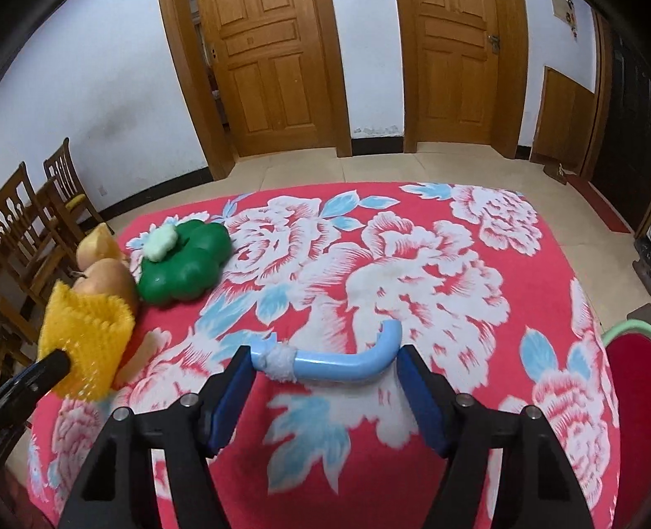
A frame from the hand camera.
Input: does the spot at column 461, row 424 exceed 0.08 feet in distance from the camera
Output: Yes.
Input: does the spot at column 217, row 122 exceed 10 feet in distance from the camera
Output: No.
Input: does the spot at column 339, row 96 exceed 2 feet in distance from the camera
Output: Yes.
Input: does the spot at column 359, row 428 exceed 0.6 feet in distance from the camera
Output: No.
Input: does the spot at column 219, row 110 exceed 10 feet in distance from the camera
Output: No.
